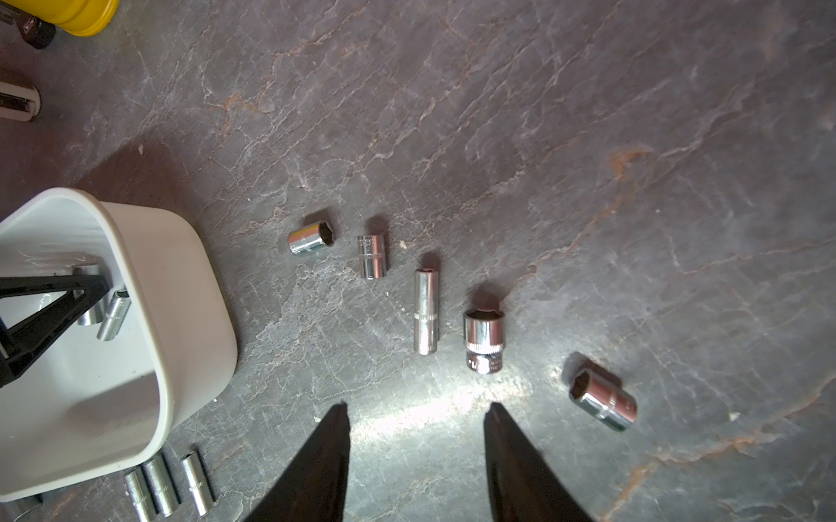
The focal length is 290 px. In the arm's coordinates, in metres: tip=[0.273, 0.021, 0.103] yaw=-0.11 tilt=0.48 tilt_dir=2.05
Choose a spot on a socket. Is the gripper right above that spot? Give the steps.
Socket: at (91, 315)
Where the gripper would land: (456, 331)
Error right in the image ≈ -0.312 m
Error up in the image ≈ -0.011 m, after correcting for the viewing angle (in raw pixels, the point is above the landing spot)
Image right, in the arm's axes = (cos(yaw), sin(yaw)) = (cos(-0.11), sin(-0.11)) = (0.994, -0.110)
Image up, in the arm's axes = (-sin(yaw), cos(yaw)) = (0.110, 0.994)
Move = error right · image right + error up · image up = -0.312 · (0.994, -0.110) + (-0.011) · (0.110, 0.994) = (-0.311, 0.023) m
Target = tip + move = (0.273, 0.021) + (-0.311, 0.023) = (-0.038, 0.044) m
Distance to move = √((-0.311)² + 0.023²) = 0.312 m
Lined up (within 0.02 m)? 0.312 ≥ 0.02, so no
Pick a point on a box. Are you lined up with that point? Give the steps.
Box: at (180, 289)
Where the gripper would land: (456, 331)
Error right in the image ≈ -0.173 m
Error up in the image ≈ 0.022 m
Image right, in the arm's axes = (cos(yaw), sin(yaw)) = (cos(-0.11), sin(-0.11)) = (0.994, -0.110)
Image up, in the arm's axes = (-sin(yaw), cos(yaw)) = (0.110, 0.994)
Move = error right · image right + error up · image up = -0.173 · (0.994, -0.110) + 0.022 · (0.110, 0.994) = (-0.170, 0.041) m
Target = tip + move = (0.273, 0.021) + (-0.170, 0.041) = (0.103, 0.062) m
Distance to move = √((-0.170)² + 0.041²) = 0.175 m
Lined up (within 0.02 m)? 0.175 ≥ 0.02, so no
